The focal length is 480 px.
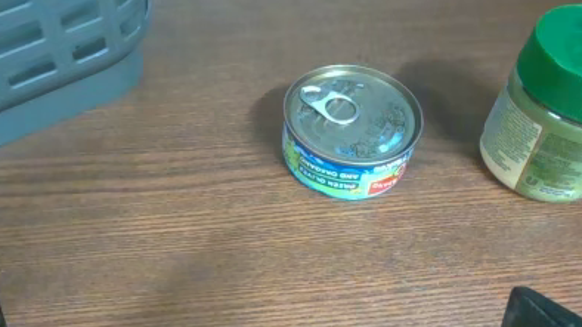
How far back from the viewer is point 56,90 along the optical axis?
10.63 inches

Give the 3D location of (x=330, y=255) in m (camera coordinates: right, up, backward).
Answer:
(0.019, -0.046, -0.248)

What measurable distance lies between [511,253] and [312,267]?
0.102 metres

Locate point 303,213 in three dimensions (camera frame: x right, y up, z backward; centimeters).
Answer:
(0.6, -2.7, -26.2)

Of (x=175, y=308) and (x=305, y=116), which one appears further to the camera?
(x=305, y=116)

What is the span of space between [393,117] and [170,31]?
0.191 m

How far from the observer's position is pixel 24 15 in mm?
221

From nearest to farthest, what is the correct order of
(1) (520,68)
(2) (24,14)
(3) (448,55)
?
(2) (24,14), (1) (520,68), (3) (448,55)

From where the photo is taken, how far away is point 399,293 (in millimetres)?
237

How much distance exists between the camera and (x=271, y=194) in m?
0.269

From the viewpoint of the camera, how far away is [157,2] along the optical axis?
1.259 ft

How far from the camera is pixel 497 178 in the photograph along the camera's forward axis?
0.281m

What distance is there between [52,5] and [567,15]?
0.838ft

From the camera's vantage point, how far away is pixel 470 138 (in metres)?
0.303

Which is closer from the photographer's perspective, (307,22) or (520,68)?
(520,68)

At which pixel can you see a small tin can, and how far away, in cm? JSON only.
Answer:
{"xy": [350, 132], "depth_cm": 26.0}

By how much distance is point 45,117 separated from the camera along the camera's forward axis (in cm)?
28.4

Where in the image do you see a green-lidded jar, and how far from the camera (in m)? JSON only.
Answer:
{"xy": [581, 96], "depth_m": 0.221}

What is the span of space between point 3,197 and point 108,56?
0.099 meters
